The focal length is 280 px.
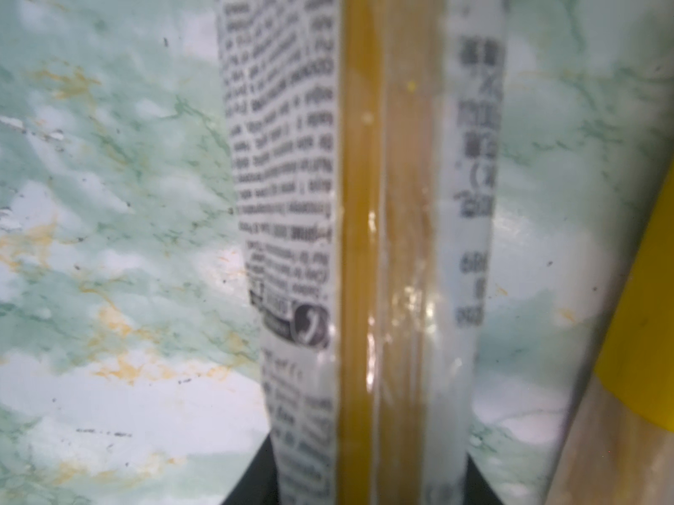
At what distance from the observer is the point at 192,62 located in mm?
93

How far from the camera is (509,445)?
0.362 ft

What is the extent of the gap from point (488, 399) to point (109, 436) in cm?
16.6

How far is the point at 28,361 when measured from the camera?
5.15 inches

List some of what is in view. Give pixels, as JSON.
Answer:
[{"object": "white printed label", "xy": [293, 194]}]

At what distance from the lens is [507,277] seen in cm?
9.6

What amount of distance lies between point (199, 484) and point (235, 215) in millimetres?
120

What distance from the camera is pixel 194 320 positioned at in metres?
0.115

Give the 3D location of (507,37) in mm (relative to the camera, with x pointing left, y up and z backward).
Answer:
(-50, 59, -80)

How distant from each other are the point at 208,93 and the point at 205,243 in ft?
0.158

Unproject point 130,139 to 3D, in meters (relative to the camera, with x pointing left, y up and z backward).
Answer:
(0.072, 0.037, -0.102)

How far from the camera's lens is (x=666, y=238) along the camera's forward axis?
0.076 m

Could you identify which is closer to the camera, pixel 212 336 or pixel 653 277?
pixel 653 277

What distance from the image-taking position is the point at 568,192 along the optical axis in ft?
0.287

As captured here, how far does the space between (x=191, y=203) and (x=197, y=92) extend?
0.035 metres

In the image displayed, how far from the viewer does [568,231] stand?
0.295 feet

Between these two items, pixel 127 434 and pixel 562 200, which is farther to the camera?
pixel 127 434
